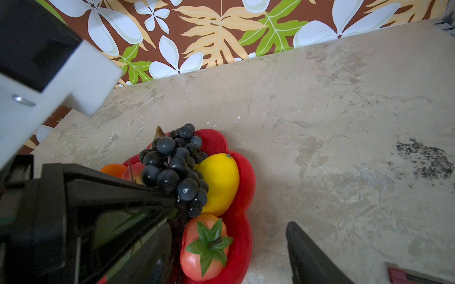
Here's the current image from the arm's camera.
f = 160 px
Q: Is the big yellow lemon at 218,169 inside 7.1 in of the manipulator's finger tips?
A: yep
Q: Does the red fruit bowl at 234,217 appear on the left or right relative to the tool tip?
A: right
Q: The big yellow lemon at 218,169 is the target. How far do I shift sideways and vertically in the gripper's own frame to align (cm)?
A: 0.8 to the left / 3.1 down
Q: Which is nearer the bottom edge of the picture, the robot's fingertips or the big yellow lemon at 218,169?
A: the robot's fingertips
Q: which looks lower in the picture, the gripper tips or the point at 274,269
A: the point at 274,269
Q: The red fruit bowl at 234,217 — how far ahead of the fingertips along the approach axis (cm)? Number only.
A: 7.1
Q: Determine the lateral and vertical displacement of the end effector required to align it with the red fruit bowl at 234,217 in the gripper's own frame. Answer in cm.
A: 1.1 to the right / 7.5 down
